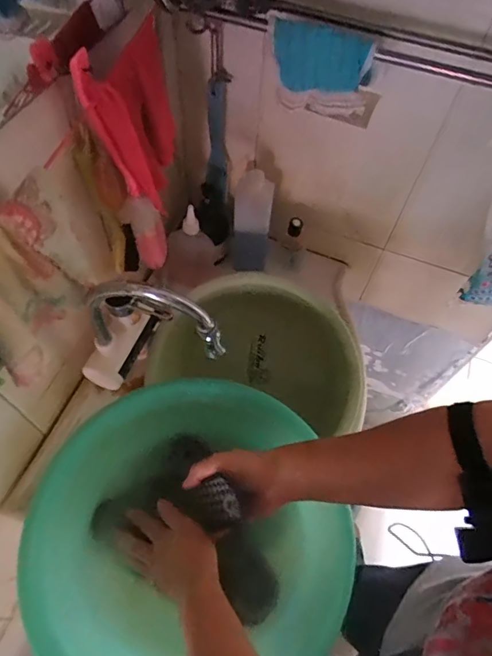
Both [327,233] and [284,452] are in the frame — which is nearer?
[284,452]

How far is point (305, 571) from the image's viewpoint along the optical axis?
0.50 m

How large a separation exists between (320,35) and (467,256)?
439mm

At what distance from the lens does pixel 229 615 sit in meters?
0.42

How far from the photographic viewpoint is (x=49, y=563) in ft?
1.55

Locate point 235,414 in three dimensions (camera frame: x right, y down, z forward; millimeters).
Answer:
(-14, 115, 578)

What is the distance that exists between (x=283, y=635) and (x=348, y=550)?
4.32 inches

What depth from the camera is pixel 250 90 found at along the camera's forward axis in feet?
2.02

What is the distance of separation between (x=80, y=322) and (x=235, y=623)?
0.42 metres

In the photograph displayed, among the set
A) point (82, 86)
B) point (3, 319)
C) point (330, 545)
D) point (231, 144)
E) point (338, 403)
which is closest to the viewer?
point (3, 319)

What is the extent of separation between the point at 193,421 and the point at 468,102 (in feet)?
1.62

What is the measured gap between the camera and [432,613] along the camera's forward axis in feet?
1.64

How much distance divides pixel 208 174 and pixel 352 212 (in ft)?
0.82

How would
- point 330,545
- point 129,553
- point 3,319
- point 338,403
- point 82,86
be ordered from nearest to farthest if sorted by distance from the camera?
point 3,319, point 82,86, point 330,545, point 129,553, point 338,403

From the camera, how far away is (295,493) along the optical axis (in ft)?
1.57

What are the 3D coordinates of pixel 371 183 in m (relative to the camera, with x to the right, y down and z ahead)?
(0.194, -0.223, 0.674)

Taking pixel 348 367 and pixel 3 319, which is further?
pixel 348 367

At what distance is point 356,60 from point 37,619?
2.135 feet

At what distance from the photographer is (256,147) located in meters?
0.69

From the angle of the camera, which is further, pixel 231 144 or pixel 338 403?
pixel 338 403

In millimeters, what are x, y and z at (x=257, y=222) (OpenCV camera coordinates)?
(19, -173, 713)

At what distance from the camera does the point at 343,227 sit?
77.0 cm

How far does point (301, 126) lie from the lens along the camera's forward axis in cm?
63.2
